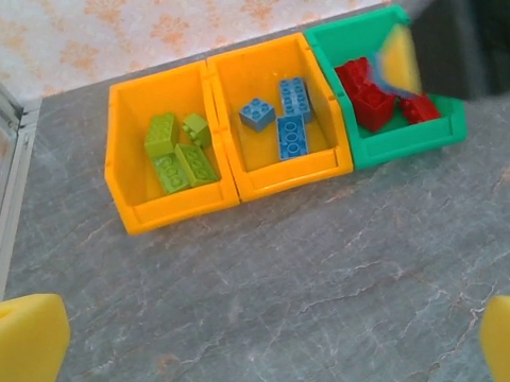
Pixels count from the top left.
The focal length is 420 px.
left or right: the red legos seen at (369,96) position relative to gripper in the image?

right

Hey, the place where the red legos seen at (369,96) is: how would the green container seen at (406,141) have to move to get there, in the camera's left/right, up/down and forward/back? Report lengths in centimetres.

2.7 left, 5.3 up, 4.3 forward

